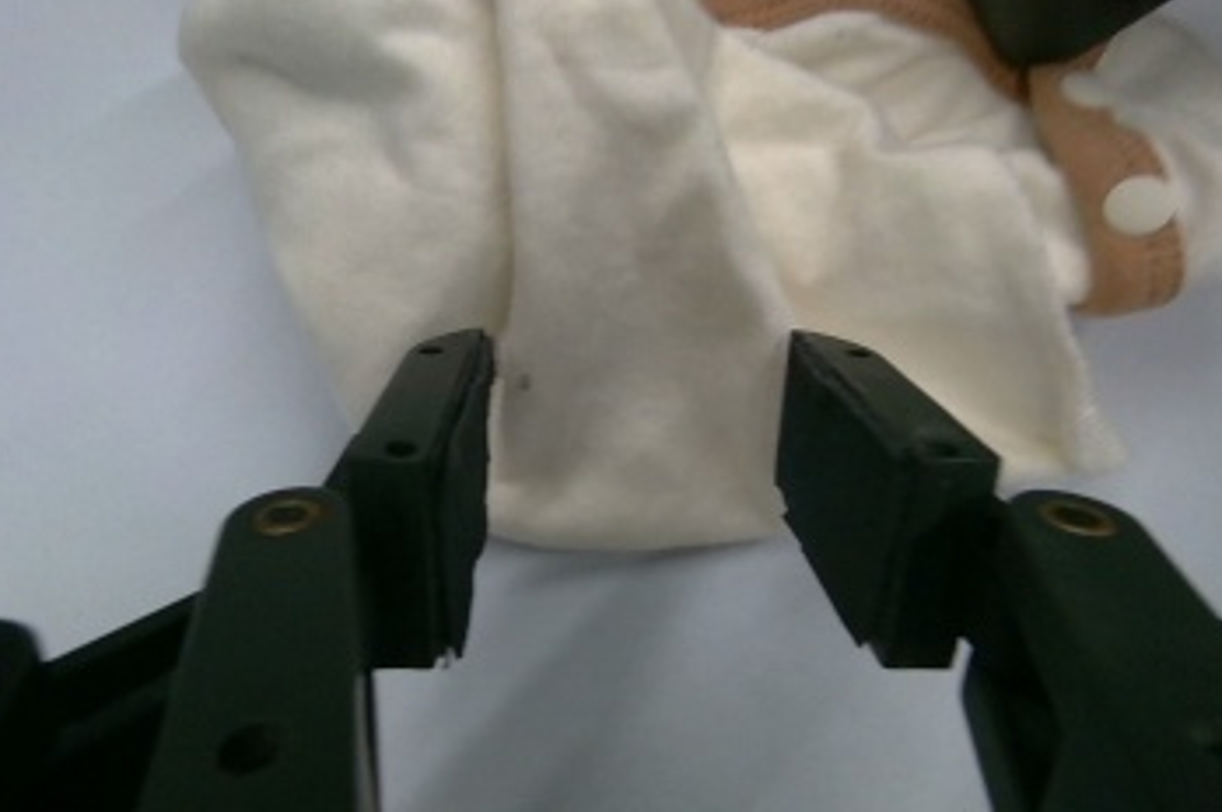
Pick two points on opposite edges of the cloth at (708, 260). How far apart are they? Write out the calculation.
True size ~ 11.7 cm
Opposite edges: (278, 260), (1083, 260)
Size in pixels = 1083 - 278 = 805 px
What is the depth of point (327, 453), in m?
0.128
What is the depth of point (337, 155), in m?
0.096
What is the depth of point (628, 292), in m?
0.096
